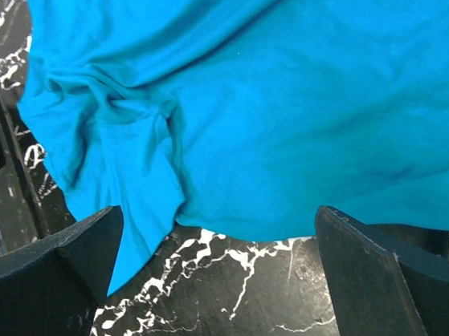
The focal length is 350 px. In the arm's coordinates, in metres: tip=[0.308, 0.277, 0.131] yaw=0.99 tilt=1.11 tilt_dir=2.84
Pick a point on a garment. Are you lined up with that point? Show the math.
Garment: pixel (244, 98)
Where the gripper would land if lowered straight down: (285, 214)
Error right in the picture ~ -0.028 m
Error up in the picture ~ 0.090 m
Picture right, in the arm's axes = (cos(yaw), sin(yaw)) = (cos(0.99), sin(0.99)) = (0.549, 0.836)
Picture up, in the arm's axes = (-sin(yaw), cos(yaw)) = (-0.836, 0.549)
Move = error right * picture right + error up * picture up = -0.028 * (0.549, 0.836) + 0.090 * (-0.836, 0.549) = (-0.091, 0.026) m
Goal = tip + move = (0.308, 0.277) + (-0.091, 0.026) = (0.217, 0.303) m
Distance to move = sqrt((-0.091)**2 + 0.026**2) = 0.095 m
Lined up (within 0.02 m)? 0.095 >= 0.02, so no
